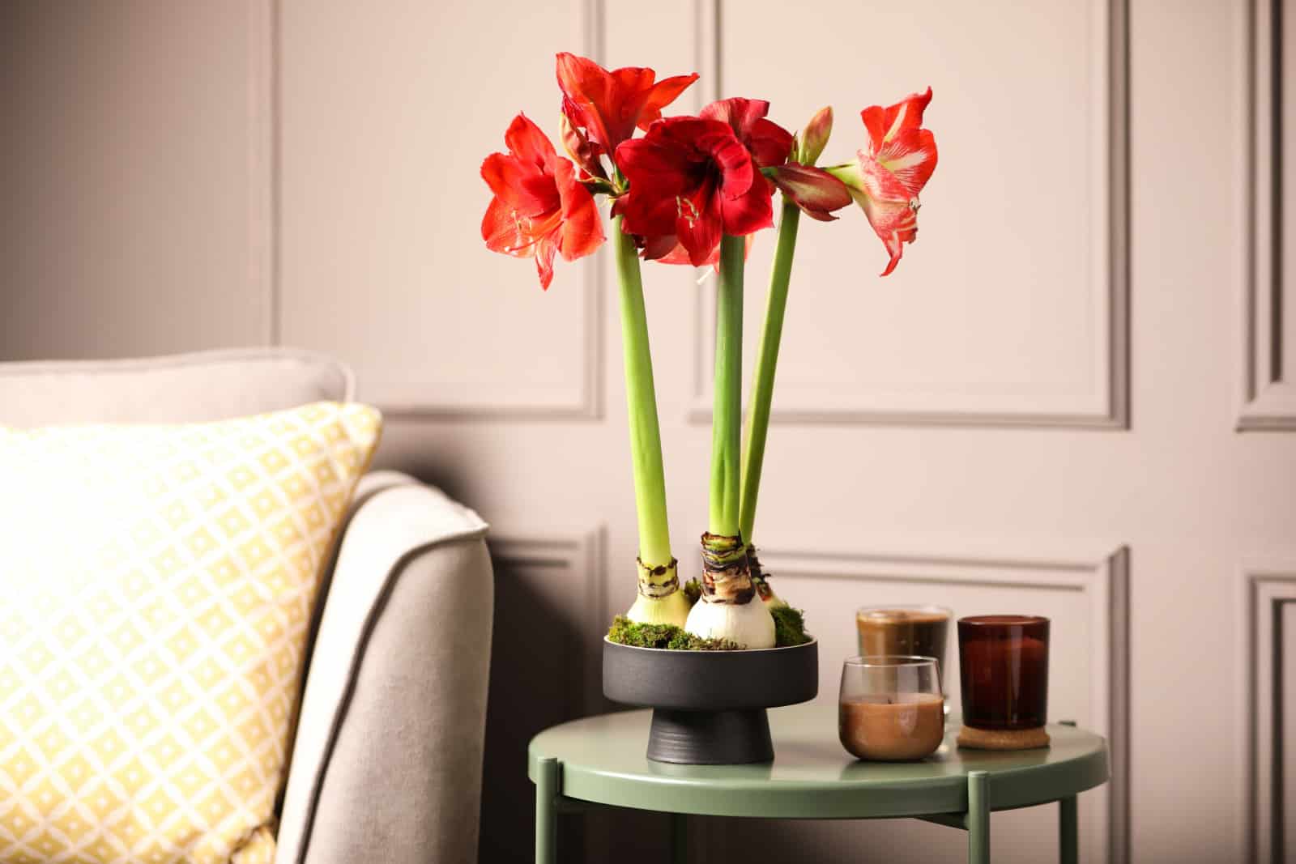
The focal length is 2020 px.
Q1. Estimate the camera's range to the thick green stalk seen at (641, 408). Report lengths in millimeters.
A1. about 1567 mm

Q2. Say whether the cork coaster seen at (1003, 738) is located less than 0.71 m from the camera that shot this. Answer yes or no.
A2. no

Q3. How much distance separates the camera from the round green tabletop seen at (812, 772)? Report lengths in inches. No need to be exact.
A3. about 61 in

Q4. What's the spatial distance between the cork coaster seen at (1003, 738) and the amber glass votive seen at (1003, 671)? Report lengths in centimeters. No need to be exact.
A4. about 6 cm

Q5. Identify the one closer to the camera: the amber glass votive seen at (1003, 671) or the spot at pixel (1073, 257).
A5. the amber glass votive seen at (1003, 671)

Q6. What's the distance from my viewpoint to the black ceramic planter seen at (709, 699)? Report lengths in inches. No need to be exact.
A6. about 60 in

